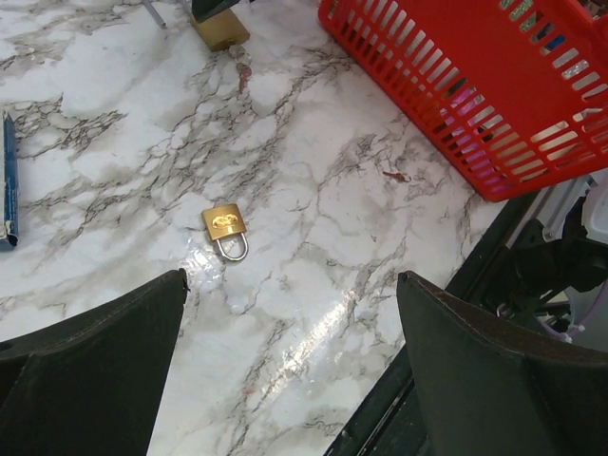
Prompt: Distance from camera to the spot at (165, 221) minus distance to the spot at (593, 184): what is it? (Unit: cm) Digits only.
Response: -33.9

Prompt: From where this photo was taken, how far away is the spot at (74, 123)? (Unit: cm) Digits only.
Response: 35.0

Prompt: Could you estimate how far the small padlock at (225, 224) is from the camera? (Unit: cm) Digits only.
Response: 36.5

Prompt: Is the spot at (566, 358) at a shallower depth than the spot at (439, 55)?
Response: yes

